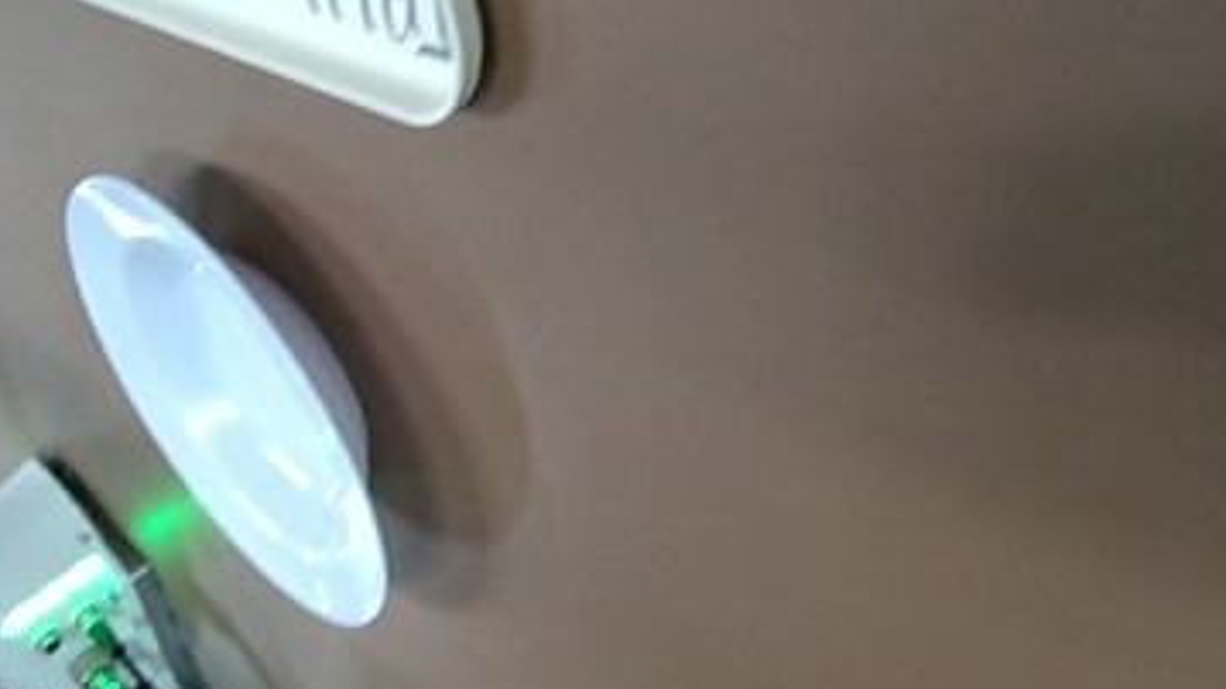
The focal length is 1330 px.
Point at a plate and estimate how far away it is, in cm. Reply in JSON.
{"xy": [238, 389], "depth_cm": 60.8}
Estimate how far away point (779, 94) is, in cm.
29.6
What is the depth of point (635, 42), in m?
0.320
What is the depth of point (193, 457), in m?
0.637
